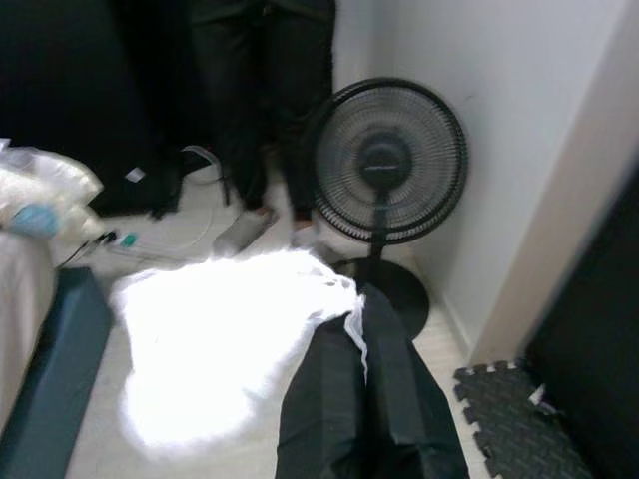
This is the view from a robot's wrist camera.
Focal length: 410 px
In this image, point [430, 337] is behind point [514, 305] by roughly 20 centimeters.
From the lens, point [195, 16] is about 95 centimeters away.
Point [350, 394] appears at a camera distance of 7 centimeters.
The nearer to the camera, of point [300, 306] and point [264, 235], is point [300, 306].
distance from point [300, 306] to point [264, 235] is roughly 126 centimeters
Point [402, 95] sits 78 centimeters from the camera.
